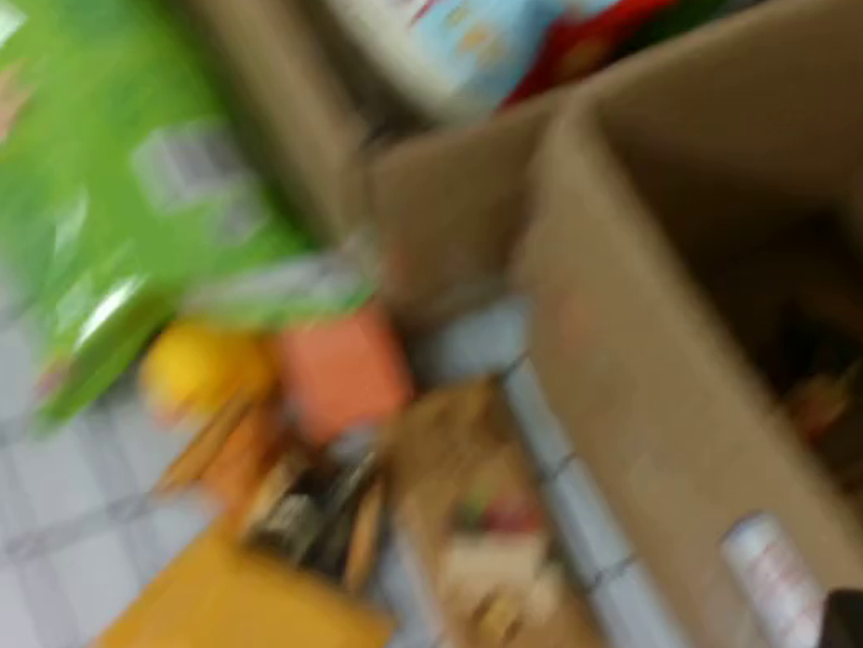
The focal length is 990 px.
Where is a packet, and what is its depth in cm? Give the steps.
Location: (521, 629)
Endpoints: (424, 568), (553, 525)
Size in the image = √((553 − 424)² + (568 − 525)²) = 136 px
True size ≈ 5.3 cm
Depth = focal length × true size / size in the image = 990 × 5.3 / 136 = 38.6 cm
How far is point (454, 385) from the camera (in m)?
0.403
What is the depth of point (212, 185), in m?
0.376
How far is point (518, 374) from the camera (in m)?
0.420
